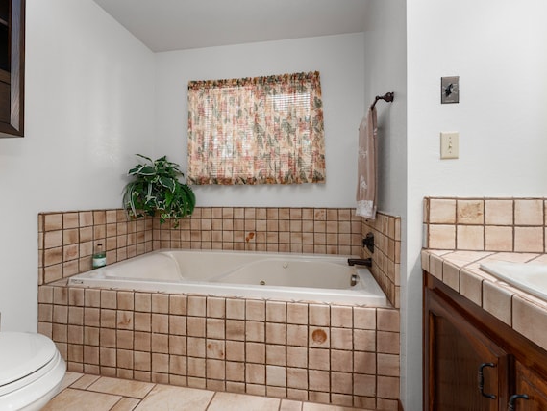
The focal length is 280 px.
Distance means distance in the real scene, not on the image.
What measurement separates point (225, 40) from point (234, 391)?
2.63 meters

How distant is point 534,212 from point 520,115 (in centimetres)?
39

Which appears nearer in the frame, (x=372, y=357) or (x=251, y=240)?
(x=372, y=357)

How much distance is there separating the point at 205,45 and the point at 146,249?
1938 mm

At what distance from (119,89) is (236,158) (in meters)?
1.07

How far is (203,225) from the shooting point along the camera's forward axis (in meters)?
2.62

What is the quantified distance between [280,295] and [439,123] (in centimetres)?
110

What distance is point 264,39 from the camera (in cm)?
246

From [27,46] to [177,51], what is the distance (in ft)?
4.23

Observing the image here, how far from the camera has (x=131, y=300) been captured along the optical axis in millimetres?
1605

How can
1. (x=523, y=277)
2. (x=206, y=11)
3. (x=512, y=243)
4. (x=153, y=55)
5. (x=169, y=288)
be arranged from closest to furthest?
1. (x=523, y=277)
2. (x=512, y=243)
3. (x=169, y=288)
4. (x=206, y=11)
5. (x=153, y=55)

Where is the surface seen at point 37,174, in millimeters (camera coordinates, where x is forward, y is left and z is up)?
(1695, 1378, 180)

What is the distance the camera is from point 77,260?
193cm

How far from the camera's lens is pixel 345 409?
1362mm

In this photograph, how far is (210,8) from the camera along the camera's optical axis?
2076mm

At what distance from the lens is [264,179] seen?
97.0 inches

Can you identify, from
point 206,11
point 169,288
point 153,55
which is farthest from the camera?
point 153,55

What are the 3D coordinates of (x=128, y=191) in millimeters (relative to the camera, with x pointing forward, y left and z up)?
(2350, 1189, 118)

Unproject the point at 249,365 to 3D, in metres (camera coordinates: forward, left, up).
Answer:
(1.47, 0.12, -0.83)

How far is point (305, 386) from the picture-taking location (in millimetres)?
1411

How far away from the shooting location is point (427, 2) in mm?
1160

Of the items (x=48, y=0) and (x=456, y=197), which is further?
(x=48, y=0)

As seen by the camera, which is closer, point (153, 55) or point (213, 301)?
point (213, 301)
